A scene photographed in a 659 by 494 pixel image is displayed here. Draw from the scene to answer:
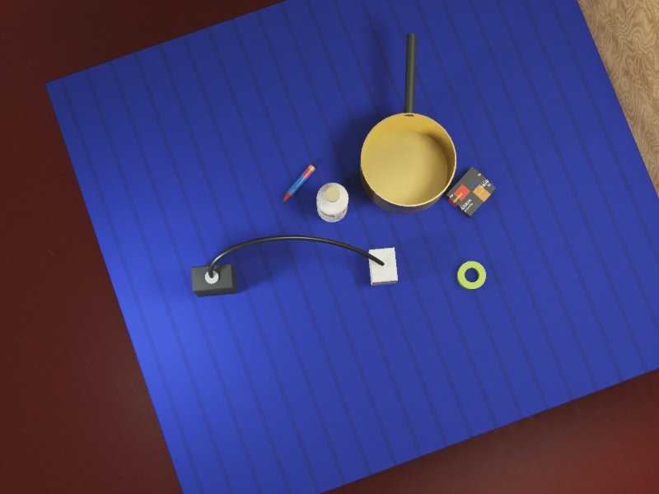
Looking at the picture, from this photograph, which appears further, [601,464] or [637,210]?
[601,464]

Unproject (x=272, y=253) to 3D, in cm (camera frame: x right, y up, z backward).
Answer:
(-12.4, -1.3, -241.2)

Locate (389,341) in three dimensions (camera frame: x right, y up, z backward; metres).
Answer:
(0.128, -0.202, -2.386)

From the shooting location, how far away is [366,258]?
2.41 m

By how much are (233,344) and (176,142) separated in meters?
0.46

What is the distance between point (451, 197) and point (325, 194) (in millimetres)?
296

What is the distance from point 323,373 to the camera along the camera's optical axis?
2.38m

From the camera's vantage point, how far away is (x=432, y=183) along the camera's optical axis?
7.982 feet

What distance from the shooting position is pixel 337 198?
2.28 meters

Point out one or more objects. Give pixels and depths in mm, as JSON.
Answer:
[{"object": "box", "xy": [470, 192], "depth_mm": 2405}]

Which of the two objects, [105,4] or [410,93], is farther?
[105,4]

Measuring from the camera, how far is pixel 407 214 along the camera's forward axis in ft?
7.96

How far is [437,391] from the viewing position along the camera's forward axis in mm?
2371

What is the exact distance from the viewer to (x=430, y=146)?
244.5cm

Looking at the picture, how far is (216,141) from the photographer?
2.45m

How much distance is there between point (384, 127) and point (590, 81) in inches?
18.91

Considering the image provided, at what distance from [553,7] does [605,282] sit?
627 mm

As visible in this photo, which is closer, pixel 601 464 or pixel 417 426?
pixel 417 426
